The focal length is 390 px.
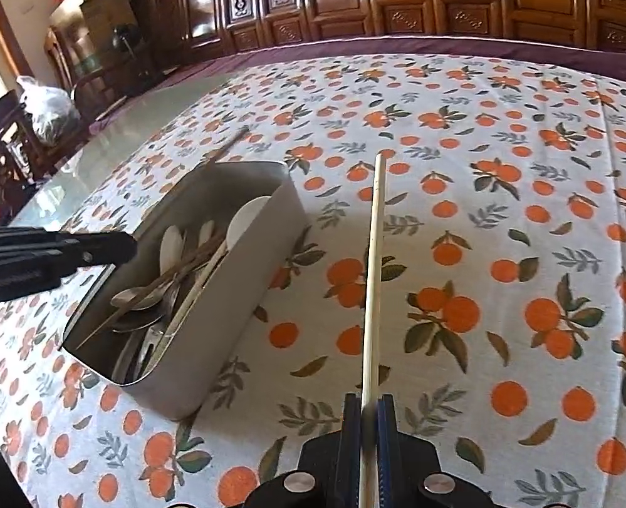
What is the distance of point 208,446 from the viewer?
21.2 centimetres

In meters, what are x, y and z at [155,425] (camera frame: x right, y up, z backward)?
(-0.114, -0.113, -0.233)

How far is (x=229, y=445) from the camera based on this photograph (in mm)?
209

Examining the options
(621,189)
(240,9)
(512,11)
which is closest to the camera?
(621,189)

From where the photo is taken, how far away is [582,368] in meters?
0.18

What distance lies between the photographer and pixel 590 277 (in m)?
0.22

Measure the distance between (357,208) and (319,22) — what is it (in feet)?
4.22

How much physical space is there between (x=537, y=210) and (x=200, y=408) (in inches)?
11.52

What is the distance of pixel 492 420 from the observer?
0.17m

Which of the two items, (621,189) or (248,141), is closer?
(621,189)

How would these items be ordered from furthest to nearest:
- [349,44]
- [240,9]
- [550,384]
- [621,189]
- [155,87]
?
[155,87], [240,9], [349,44], [621,189], [550,384]

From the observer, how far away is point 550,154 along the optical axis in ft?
1.05

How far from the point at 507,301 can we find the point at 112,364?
29.0 centimetres

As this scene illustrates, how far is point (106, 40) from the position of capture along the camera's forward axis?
1.53 m

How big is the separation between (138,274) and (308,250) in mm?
149

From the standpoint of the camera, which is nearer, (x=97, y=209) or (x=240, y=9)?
(x=97, y=209)

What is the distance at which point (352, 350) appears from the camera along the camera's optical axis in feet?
0.76

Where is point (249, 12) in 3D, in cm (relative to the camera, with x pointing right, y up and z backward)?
(-30.4, 104.4, -141.3)

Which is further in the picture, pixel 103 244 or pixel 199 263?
pixel 199 263

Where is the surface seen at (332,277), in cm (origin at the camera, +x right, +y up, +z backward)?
(1.4, -1.7, -27.9)

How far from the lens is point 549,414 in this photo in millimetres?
165

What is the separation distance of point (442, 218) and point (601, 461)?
211 millimetres

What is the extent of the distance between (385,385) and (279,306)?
101mm
